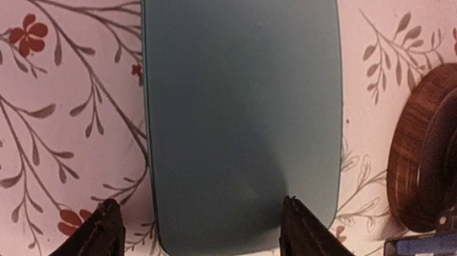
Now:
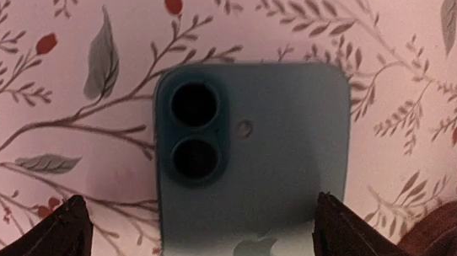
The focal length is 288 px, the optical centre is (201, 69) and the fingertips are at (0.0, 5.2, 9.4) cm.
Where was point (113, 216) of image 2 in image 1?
[90, 26]
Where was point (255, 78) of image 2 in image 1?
out of view
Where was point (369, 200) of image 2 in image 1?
[366, 27]
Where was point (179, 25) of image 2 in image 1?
out of view
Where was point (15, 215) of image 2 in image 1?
out of view
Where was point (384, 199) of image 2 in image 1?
[381, 31]
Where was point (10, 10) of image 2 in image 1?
out of view
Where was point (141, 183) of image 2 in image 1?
out of view
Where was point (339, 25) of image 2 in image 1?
out of view
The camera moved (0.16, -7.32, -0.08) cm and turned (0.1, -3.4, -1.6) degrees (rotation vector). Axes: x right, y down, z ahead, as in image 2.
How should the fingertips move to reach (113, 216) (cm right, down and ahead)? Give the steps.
Match in image 1: (90, 26)
Lens distortion: too large to triangulate
Depth by eye: about 9.8 cm
Right of the camera: about -3.4 cm
Down from the camera: about 5.7 cm
Offset = (right, down, depth) - fingertips = (-3.4, 5.7, 9.8) - (0.0, 5.2, 9.4) = (-3.4, 0.5, 0.4) cm
Between the fingers? maybe
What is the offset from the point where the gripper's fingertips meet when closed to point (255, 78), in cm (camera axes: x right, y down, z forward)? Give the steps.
Match in image 1: out of view, so can't triangulate
Depth by eye: about 10.1 cm
Right of the camera = (x - centre x) * depth / focal length = (255 - 201) * 10.1 / 288 = 1.9 cm
Down from the camera = (y - centre y) * depth / focal length = (78 - 69) * 10.1 / 288 = 0.3 cm
Offset = (right, down, depth) - fingertips = (1.9, 0.3, 10.1) - (0.0, 5.2, 9.4) = (1.9, -4.9, 0.7) cm
Between the fingers? no
